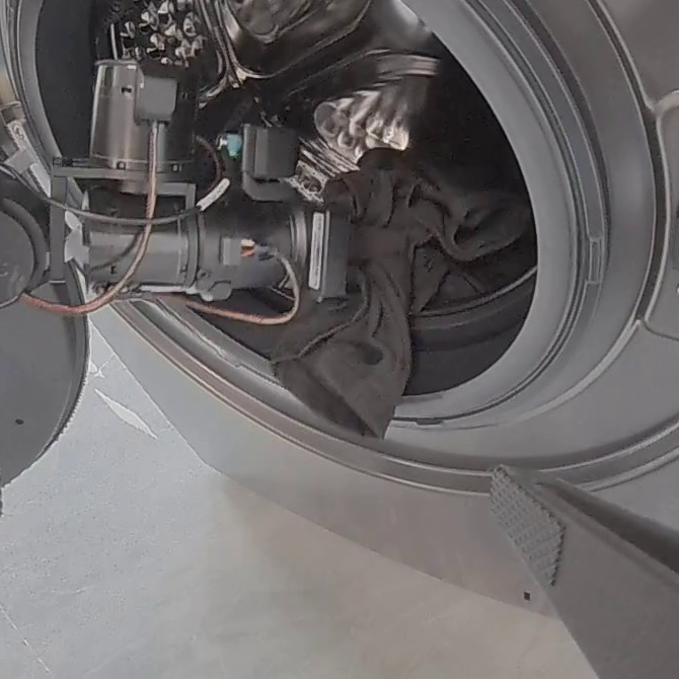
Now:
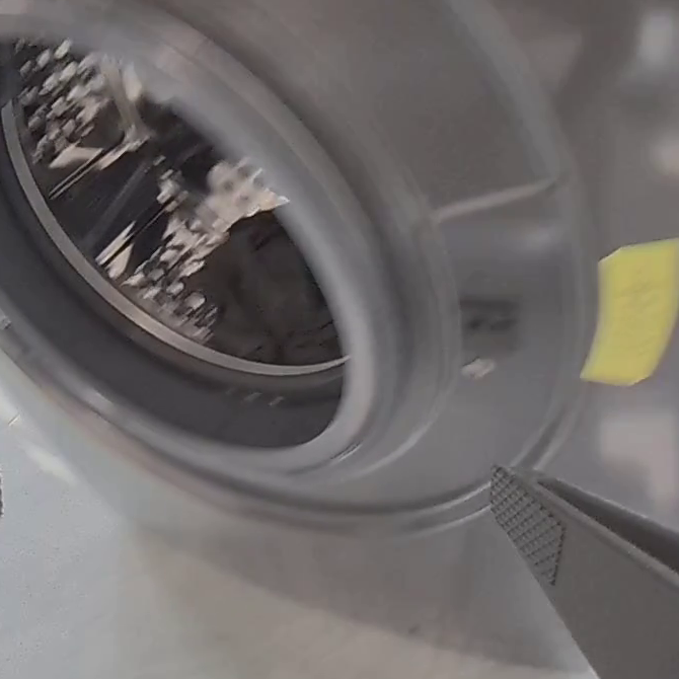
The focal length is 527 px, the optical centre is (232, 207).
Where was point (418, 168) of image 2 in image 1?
[650, 44]
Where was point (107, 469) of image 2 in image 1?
[207, 418]
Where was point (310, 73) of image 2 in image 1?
out of view
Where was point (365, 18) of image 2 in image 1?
out of view
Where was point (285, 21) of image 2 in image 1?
out of view
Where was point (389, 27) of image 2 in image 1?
out of view
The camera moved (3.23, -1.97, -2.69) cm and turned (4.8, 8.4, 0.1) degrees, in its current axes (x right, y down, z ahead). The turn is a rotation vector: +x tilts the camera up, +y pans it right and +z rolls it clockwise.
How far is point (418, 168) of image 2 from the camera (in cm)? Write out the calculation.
In image 1: (650, 44)
Lens distortion: too large to triangulate
Depth by eye ≈ 15.1 cm
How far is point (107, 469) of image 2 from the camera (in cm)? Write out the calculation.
In image 1: (207, 418)
Lens distortion: too large to triangulate
Depth by eye ≈ 50.4 cm
